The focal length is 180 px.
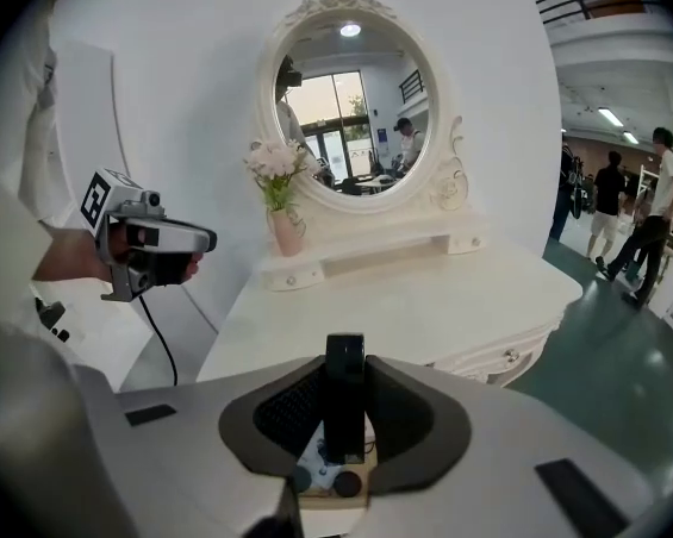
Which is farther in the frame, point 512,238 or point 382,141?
point 512,238

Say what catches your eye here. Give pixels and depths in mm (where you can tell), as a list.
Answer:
- slim black makeup stick (344, 358): 95 mm
- hall (646, 221)
- oval mirror (348, 97)

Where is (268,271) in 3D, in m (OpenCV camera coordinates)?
(-0.183, 0.008, 0.474)

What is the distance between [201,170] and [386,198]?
575mm

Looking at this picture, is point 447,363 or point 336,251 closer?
point 447,363

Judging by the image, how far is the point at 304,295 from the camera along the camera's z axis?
1.573 feet

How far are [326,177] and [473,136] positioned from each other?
47.8cm

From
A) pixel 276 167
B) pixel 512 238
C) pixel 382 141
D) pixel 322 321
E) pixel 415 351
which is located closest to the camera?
pixel 415 351

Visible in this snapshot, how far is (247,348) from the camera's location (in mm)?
362

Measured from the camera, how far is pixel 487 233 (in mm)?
443

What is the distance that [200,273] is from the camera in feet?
2.11

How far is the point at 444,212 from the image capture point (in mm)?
519

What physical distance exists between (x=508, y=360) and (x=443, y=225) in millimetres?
398

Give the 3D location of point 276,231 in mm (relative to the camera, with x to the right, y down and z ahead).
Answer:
(-159, -100, 468)

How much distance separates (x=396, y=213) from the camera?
528 mm

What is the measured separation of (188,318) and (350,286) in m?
0.73

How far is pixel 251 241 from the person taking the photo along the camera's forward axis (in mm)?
586

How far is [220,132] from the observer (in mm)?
401
